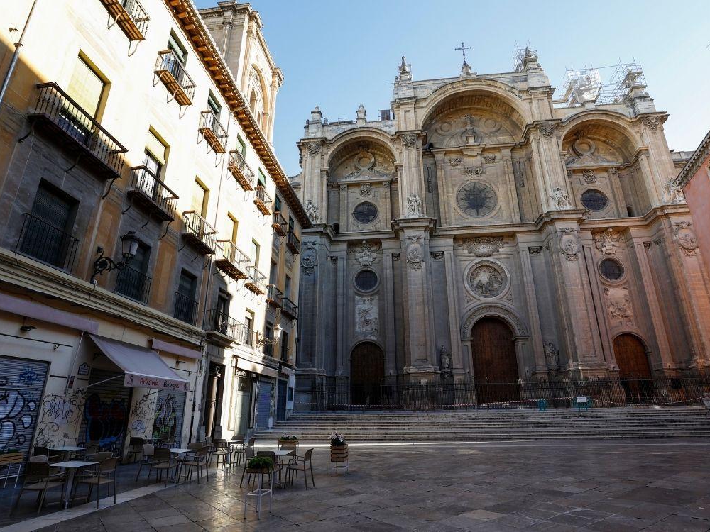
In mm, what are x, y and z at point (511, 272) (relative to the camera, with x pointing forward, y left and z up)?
(28196, -10643, -465)

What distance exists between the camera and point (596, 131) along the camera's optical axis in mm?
31577

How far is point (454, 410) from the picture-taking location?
70.0 ft

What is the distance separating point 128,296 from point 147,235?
6.10ft

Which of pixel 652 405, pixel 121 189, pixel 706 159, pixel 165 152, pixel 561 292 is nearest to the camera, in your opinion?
pixel 121 189

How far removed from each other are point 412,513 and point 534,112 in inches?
1231

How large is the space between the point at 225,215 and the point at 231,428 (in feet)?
25.7

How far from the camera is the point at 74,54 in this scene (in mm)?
9744

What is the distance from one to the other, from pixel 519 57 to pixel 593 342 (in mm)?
33168

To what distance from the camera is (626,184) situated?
30225 millimetres

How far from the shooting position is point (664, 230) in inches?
1034

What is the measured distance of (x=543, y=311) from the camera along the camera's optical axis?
87.6ft

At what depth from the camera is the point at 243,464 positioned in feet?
36.0

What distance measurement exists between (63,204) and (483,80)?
1194 inches

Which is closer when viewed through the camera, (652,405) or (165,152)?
(165,152)

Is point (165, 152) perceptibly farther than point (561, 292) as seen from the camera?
No

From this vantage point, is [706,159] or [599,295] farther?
[599,295]

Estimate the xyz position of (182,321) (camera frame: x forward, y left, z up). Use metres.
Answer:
(12.78, 5.25, -1.70)

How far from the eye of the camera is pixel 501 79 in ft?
107

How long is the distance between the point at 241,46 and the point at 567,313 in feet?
75.4

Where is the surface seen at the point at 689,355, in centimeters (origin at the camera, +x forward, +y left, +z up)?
(2398, -1948, -519)

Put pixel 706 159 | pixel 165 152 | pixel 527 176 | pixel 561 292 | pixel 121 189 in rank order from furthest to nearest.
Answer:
1. pixel 527 176
2. pixel 561 292
3. pixel 706 159
4. pixel 165 152
5. pixel 121 189

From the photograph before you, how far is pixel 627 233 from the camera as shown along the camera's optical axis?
28259 millimetres
